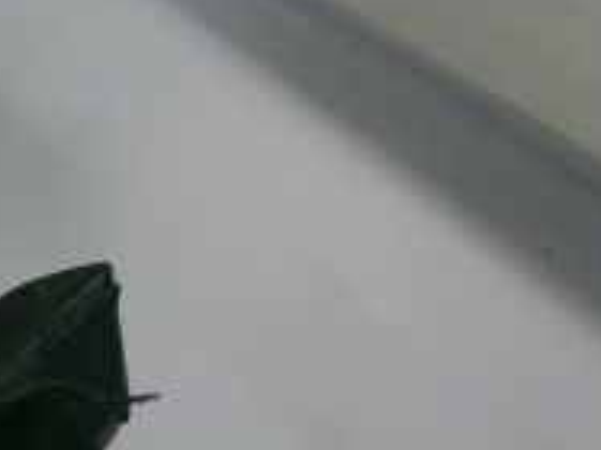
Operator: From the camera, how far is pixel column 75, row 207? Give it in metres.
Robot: Maybe 0.271m.
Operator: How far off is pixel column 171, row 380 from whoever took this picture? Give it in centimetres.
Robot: Estimated at 22.0cm.
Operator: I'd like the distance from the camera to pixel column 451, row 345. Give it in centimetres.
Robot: Roughly 21.2cm.
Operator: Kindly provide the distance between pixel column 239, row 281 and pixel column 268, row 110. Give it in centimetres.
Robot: About 8.2cm apart.
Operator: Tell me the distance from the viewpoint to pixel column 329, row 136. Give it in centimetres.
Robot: I'd say 27.5cm.
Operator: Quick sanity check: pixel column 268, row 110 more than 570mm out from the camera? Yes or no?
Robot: No.
